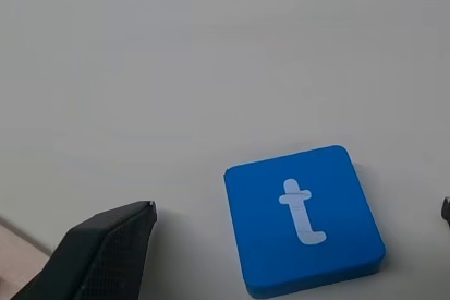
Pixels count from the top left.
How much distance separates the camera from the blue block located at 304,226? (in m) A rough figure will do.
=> 0.10 m.
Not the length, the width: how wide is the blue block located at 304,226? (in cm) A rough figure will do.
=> 3 cm.
